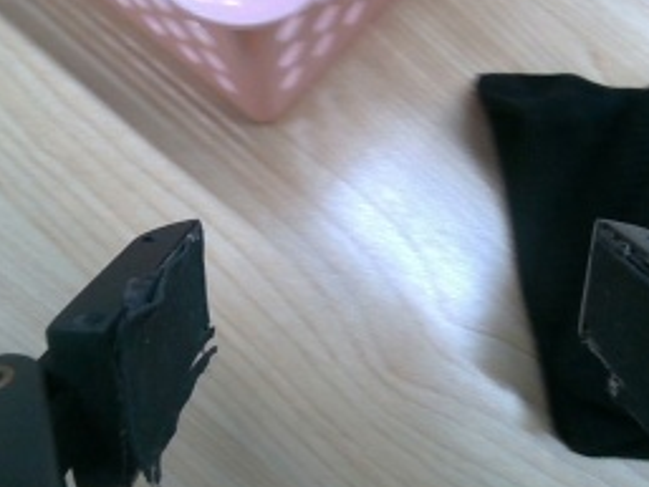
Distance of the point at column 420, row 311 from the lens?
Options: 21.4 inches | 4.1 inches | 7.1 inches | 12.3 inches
7.1 inches
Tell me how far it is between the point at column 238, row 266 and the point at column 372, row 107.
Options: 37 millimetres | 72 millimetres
72 millimetres
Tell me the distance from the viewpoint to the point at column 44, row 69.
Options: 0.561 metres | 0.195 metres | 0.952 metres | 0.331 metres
0.195 metres
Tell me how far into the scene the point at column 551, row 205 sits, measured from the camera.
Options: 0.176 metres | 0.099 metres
0.176 metres
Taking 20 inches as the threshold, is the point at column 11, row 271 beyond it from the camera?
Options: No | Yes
No
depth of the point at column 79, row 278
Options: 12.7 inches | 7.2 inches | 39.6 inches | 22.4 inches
7.2 inches
